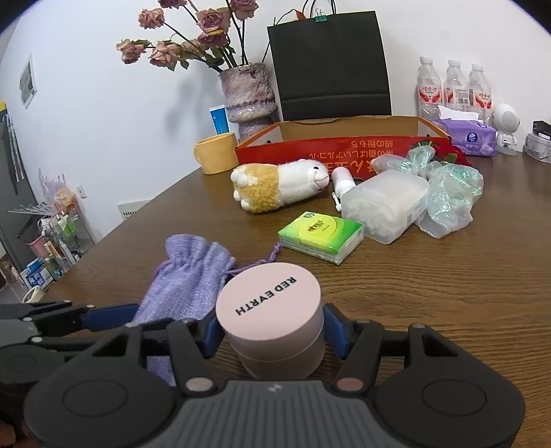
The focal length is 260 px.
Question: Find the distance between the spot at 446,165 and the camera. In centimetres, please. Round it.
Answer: 24cm

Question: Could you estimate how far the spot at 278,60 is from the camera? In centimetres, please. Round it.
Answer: 47cm

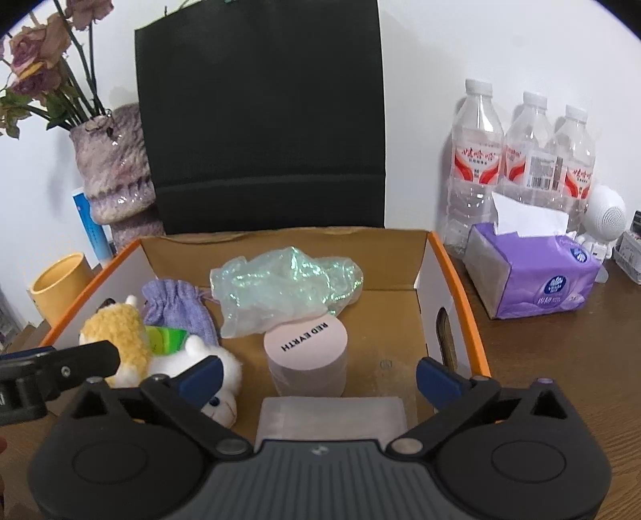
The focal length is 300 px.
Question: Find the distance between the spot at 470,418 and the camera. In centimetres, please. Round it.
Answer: 6cm

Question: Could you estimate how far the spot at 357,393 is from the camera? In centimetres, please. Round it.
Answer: 22cm

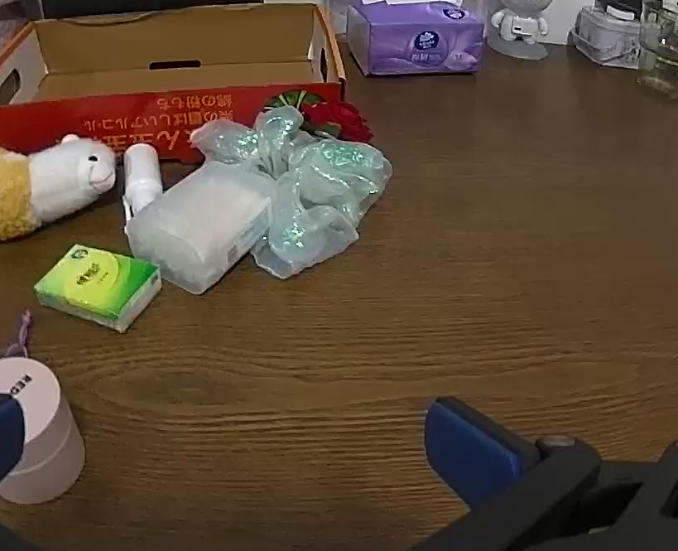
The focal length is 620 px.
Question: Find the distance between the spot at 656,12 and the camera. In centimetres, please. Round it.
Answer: 64cm

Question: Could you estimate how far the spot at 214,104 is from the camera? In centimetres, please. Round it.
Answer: 46cm

